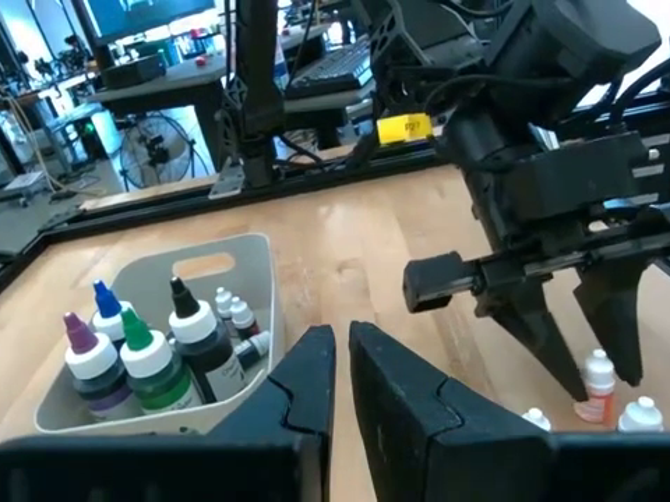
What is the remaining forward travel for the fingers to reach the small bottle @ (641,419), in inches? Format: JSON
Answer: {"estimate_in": 3.3}
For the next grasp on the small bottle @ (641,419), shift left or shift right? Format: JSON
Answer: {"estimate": "right"}
